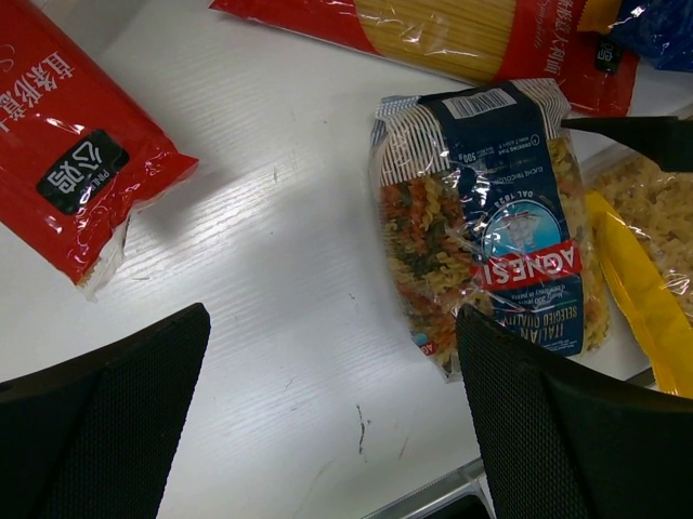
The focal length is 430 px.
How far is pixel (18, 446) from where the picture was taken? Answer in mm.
64 millimetres
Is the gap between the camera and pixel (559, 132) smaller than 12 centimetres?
no
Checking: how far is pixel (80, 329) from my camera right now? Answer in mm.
288 millimetres
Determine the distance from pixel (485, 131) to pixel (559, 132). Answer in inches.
2.0 inches
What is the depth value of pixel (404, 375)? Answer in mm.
326 millimetres
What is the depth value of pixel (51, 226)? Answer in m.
0.192 metres
